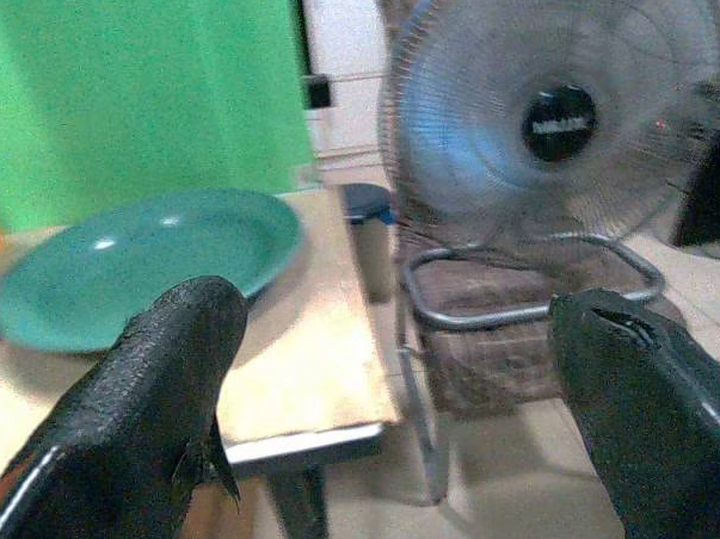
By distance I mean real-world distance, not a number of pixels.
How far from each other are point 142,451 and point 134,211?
1.400 feet

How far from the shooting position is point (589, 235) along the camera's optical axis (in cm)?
76.5

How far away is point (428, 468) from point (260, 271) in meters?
0.674

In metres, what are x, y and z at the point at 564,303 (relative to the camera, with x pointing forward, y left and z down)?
(0.097, -0.041, 0.007)

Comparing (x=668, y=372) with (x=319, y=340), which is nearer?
(x=668, y=372)

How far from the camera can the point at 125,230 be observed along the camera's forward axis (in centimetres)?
43.2

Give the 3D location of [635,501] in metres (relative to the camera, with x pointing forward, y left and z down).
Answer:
(0.074, -0.042, 0.035)

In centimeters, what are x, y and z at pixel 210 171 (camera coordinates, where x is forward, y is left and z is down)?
(49.3, 15.2, -10.0)

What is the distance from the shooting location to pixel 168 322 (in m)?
0.076

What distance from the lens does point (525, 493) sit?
0.861m

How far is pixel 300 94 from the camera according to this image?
46.5cm

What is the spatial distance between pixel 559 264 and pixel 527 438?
0.372 m

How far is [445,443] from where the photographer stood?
88.3cm

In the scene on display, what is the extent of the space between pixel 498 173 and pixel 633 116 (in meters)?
0.180

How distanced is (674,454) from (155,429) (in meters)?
0.070

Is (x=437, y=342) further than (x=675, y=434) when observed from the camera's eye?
Yes

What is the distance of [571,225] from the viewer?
30.11 inches

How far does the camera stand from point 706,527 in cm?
6.3

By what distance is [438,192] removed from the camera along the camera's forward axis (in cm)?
72.7

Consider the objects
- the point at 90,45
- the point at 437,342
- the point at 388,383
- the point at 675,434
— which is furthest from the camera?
the point at 437,342

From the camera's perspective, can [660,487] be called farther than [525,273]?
No

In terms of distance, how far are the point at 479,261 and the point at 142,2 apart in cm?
60.3

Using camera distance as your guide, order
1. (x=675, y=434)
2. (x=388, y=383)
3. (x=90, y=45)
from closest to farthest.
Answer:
(x=675, y=434) → (x=388, y=383) → (x=90, y=45)
